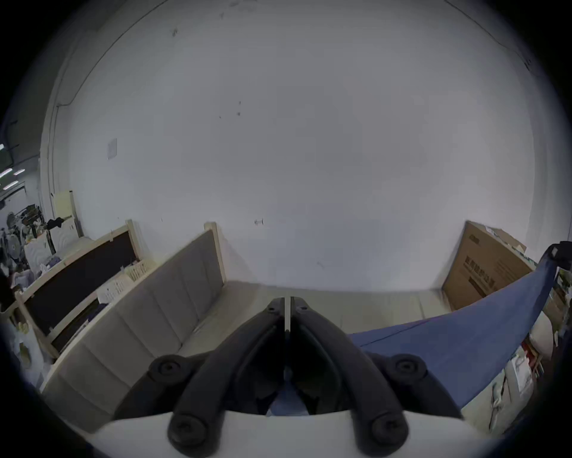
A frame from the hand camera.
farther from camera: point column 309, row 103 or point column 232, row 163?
point column 232, row 163
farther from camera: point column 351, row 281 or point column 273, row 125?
point column 351, row 281
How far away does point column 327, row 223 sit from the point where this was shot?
approximately 0.795 metres
